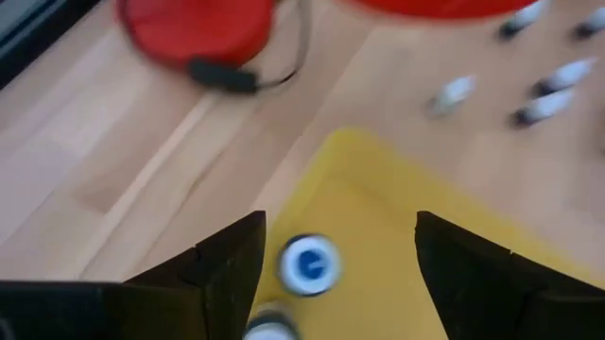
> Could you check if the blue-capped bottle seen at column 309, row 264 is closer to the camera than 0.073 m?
Nope.
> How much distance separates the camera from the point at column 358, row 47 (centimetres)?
I'd estimate 30.8 cm.
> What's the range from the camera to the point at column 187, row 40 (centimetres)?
Approximately 26.2 cm.
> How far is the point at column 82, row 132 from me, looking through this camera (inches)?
It's roughly 10.1 in from the lens.
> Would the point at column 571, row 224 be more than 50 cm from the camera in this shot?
Nope.
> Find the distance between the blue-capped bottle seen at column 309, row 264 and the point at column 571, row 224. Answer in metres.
My estimate is 0.266 m.
